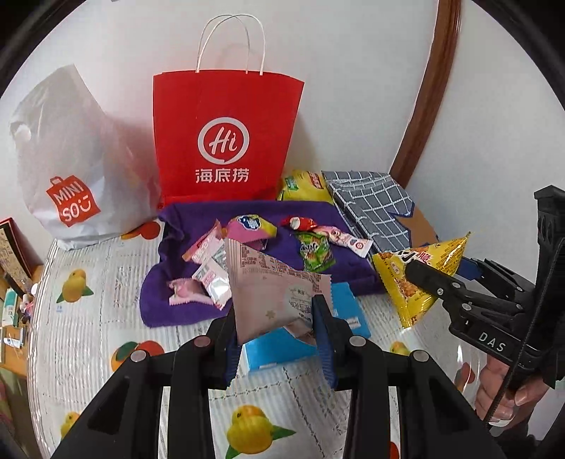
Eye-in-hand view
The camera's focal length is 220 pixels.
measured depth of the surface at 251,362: 19.5cm
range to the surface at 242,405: 20.1cm
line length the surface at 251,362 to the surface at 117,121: 48.0cm
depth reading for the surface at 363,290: 33.8cm
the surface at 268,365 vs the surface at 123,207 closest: The surface at 268,365
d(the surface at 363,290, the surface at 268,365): 21.1cm
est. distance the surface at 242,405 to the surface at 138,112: 51.6cm
